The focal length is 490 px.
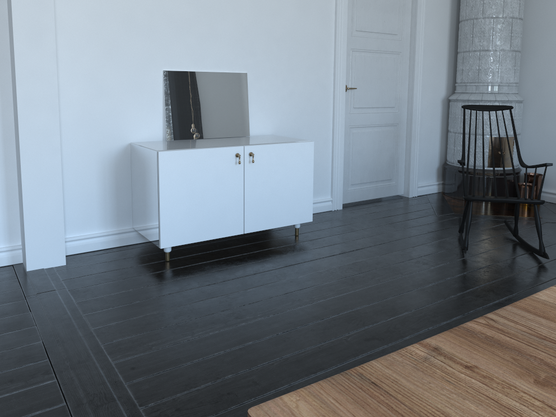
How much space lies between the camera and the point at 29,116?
9.42 feet

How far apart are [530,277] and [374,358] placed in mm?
1452

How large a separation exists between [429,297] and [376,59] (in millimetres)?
2690

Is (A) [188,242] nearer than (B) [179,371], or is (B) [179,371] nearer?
(B) [179,371]

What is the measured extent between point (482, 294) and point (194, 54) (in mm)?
2495

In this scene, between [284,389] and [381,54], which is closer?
[284,389]

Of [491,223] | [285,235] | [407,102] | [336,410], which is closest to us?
[336,410]

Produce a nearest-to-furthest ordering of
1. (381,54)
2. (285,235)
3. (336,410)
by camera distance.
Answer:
(336,410)
(285,235)
(381,54)

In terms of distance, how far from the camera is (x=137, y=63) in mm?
3341

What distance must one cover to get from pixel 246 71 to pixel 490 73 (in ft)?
8.27

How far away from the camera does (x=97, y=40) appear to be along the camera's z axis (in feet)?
10.4

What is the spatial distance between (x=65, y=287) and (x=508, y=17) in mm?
4472

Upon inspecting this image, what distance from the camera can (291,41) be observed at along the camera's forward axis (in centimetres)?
400

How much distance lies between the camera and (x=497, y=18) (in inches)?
181

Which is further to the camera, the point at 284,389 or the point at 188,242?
the point at 188,242

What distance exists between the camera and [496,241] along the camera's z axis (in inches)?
147

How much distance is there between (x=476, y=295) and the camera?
2.79 meters

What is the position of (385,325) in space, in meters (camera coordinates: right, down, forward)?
(0.52, 0.55, 2.45)

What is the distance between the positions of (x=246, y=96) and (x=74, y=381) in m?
2.48

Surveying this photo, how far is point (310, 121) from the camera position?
428cm

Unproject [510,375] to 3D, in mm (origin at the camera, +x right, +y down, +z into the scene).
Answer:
(340, 241, 753)

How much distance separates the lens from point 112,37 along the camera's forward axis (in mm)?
3211

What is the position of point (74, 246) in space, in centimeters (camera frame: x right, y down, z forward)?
(-137, 25, 337)
